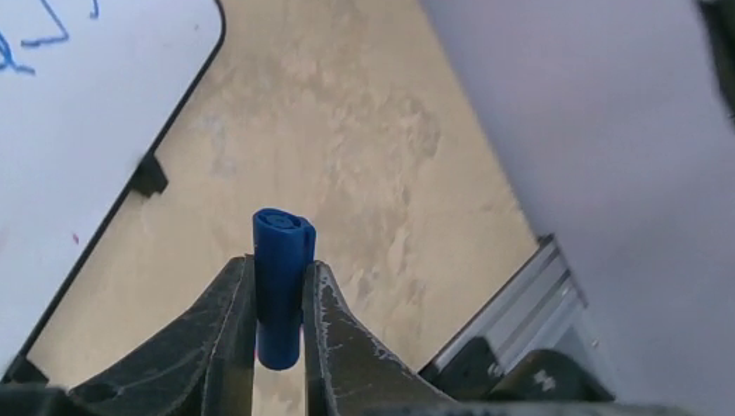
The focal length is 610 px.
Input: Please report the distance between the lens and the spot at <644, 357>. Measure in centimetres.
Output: about 75.2 centimeters
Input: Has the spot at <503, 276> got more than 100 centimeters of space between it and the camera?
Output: no
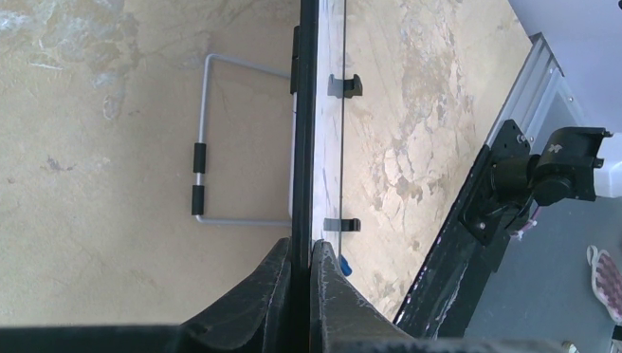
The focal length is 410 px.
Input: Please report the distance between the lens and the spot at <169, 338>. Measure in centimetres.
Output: about 3.5 centimeters
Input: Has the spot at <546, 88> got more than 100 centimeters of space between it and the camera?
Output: no
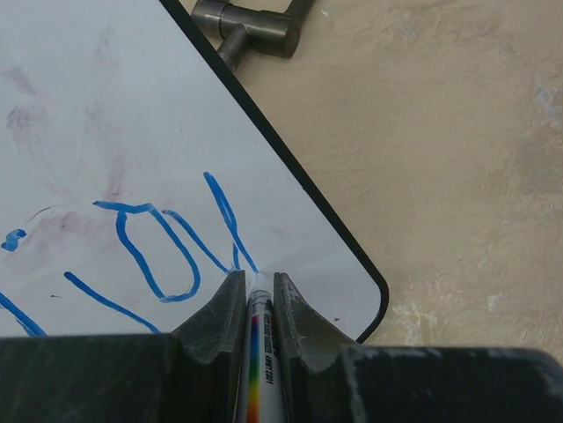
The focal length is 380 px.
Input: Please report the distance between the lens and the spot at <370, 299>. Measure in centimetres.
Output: about 20.9 centimeters
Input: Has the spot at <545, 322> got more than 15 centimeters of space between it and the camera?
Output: yes
